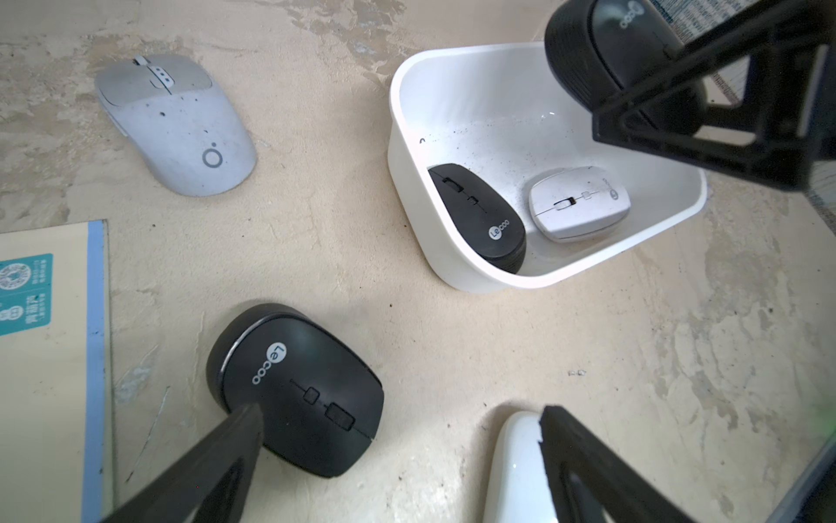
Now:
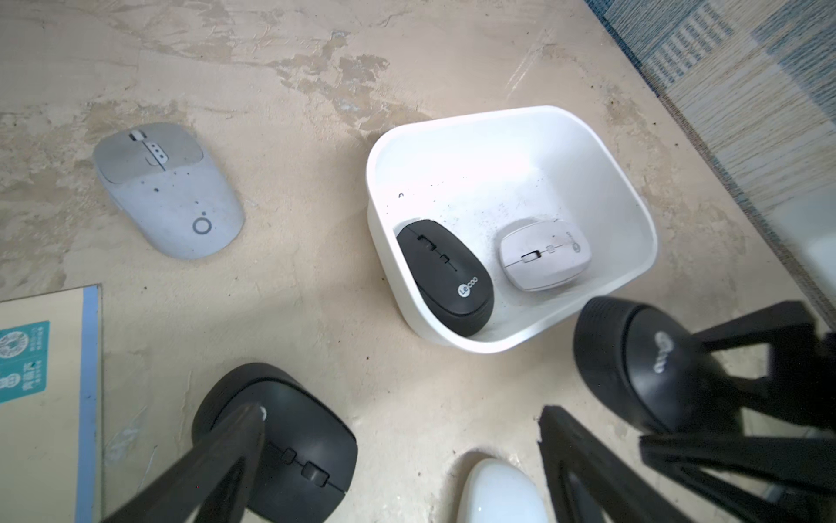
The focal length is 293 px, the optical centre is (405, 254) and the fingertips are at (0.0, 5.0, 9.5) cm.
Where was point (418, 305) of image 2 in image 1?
[452, 234]
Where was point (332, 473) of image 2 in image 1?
[357, 417]
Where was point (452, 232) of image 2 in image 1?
[479, 177]
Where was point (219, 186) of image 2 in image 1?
[229, 117]
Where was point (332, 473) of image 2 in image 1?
[358, 418]
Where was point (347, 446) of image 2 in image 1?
[373, 391]
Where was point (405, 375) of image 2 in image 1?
[430, 324]
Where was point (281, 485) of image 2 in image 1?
[304, 426]
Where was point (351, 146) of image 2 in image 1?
[368, 90]
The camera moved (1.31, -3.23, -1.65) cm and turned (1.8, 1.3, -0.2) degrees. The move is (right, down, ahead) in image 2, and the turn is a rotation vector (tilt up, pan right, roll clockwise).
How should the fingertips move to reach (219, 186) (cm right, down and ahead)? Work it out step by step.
Same point in image 1: (229, 117)
Lens distortion: small
With the camera's turn undone = (229, 117) rotated by (-1.8, -1.3, 0.2) degrees = (223, 126)
Parallax in y = 126 - 186 = -60 px
Pixels from centre = 126 - 254 = -128 px
Depth = (focal length * move down - pixels from centre * move ahead) / parallax = (293 * (-3.23) - (-128) * (-1.65)) / (-60) = (-946.39 - 211.2) / (-60) = -1157.59 / (-60) = 19.3 cm
Right of the camera ~ -12.3 cm
Down from the camera ~ -4.2 cm
From the fingertips = (right, down, depth) - fingertips = (-12.3, -4.2, 19.3) - (0.0, 5.0, 9.5) = (-12.3, -9.2, 9.8) cm
Between the fingers? no
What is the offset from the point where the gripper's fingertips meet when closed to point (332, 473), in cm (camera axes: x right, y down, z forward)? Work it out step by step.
Same point in image 1: (358, 418)
Lens distortion: small
With the camera's turn undone = (358, 418) rotated by (-1.8, -1.3, 0.2) degrees = (350, 431)
Parallax in y = 431 - 473 = -42 px
Pixels from centre = 431 - 254 = 177 px
Depth = (focal length * move down - pixels from centre * move ahead) / parallax = (293 * (-3.23) - 177 * (-1.65)) / (-42) = (-946.39 - (-292.05)) / (-42) = -654.34 / (-42) = 15.6 cm
Right of the camera ~ -3.9 cm
Down from the camera ~ 11.0 cm
From the fingertips = (right, down, depth) - fingertips = (-3.9, 11.0, 15.6) - (0.0, 5.0, 9.5) = (-3.9, 6.0, 6.1) cm
Between the fingers? no
